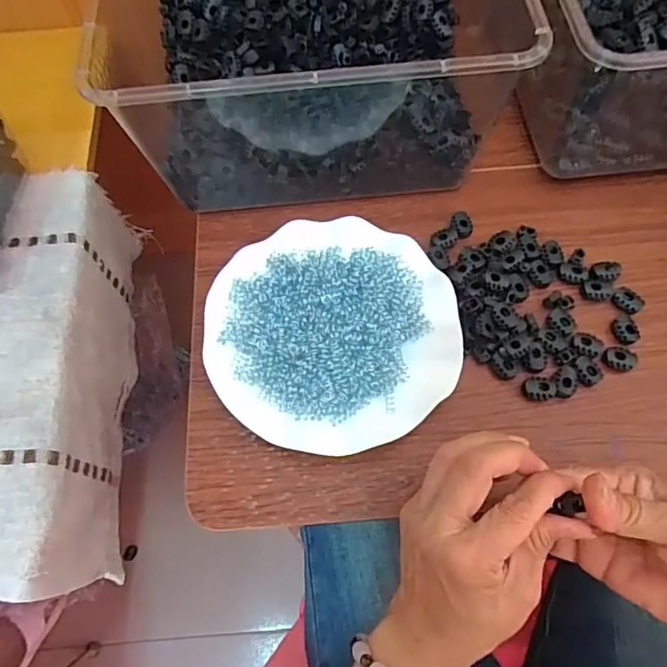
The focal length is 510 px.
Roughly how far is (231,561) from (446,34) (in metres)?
0.836

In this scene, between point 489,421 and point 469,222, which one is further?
point 469,222

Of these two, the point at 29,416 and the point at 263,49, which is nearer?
the point at 29,416

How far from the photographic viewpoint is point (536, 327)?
0.389 metres

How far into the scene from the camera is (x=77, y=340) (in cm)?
45.2

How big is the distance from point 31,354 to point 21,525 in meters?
0.135

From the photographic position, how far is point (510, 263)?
1.338 feet

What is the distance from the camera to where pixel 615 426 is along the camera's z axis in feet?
1.196

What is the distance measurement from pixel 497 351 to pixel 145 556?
2.285ft

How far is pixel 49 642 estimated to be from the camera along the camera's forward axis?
29.61 inches

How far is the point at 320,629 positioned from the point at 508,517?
0.780ft

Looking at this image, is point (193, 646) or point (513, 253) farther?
point (193, 646)

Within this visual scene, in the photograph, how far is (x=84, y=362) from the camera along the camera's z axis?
18.05 inches

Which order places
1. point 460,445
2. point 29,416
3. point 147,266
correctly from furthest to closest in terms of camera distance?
point 147,266 → point 29,416 → point 460,445

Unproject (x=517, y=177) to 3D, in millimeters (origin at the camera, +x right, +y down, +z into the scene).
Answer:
(162, -137, 451)

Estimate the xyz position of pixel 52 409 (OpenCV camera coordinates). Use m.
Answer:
(-0.224, 0.060, 0.409)

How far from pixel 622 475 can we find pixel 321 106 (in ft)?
1.221

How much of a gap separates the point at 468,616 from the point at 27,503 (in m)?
0.318

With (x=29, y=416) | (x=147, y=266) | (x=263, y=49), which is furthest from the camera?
(x=147, y=266)

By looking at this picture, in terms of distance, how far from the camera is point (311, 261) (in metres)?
0.396

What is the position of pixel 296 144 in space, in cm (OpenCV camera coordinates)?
(-3.2, -16.2, 43.9)

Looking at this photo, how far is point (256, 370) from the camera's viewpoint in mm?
369

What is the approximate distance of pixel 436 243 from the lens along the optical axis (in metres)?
0.422
